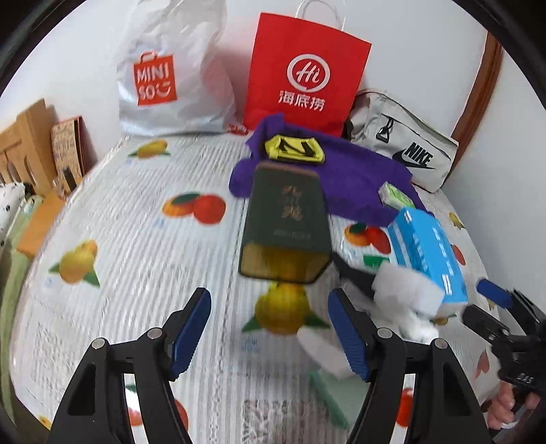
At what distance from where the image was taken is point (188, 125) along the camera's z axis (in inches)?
13.06

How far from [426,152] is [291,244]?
0.481 m

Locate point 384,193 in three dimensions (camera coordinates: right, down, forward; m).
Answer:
(0.203, -0.077, 0.325)

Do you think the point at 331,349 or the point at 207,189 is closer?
the point at 331,349

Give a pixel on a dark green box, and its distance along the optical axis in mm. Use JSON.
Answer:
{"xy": [285, 222], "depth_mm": 181}

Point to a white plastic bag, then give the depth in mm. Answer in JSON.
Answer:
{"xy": [171, 72], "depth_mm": 228}

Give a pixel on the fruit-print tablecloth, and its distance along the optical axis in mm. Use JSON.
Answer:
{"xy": [119, 239], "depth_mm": 203}

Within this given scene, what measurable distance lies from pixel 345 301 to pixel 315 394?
11.9 cm

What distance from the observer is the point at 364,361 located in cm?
6.3

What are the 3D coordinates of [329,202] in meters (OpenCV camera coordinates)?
(0.081, -0.048, 0.275)

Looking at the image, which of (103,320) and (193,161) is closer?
(103,320)

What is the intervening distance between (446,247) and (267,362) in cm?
27.9

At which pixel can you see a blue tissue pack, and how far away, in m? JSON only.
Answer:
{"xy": [427, 249], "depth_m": 0.212}

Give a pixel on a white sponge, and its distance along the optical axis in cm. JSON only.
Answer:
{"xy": [406, 287], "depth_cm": 14.7}

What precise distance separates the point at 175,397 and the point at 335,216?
0.294 meters

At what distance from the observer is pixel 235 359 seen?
15.7cm

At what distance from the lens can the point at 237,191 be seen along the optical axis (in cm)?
27.1

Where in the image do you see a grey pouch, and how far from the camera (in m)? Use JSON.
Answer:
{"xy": [403, 150], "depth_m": 0.387}

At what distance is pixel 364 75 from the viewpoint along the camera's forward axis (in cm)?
38.8

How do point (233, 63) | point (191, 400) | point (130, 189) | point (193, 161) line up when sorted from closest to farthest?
1. point (191, 400)
2. point (130, 189)
3. point (193, 161)
4. point (233, 63)

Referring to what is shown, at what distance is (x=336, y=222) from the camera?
286 mm

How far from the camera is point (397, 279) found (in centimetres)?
15.4

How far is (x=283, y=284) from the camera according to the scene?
0.214 metres
